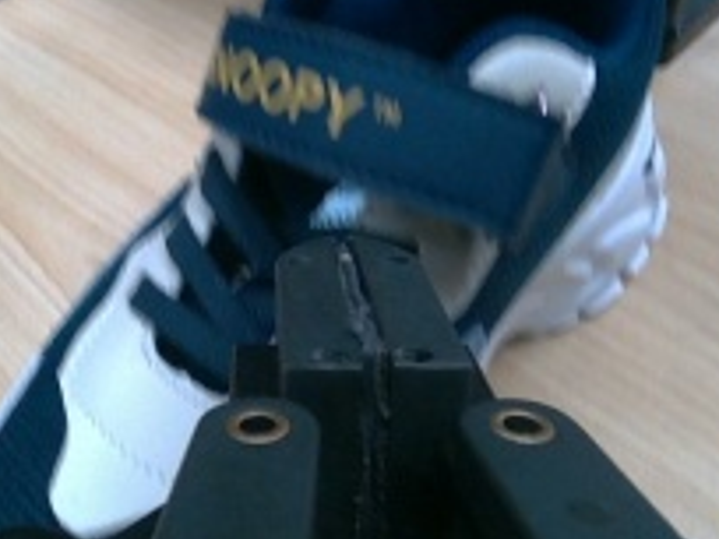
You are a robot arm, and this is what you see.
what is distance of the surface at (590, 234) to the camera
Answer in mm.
184 mm

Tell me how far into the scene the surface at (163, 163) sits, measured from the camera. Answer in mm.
250 mm

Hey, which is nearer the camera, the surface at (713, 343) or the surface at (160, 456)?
the surface at (160, 456)

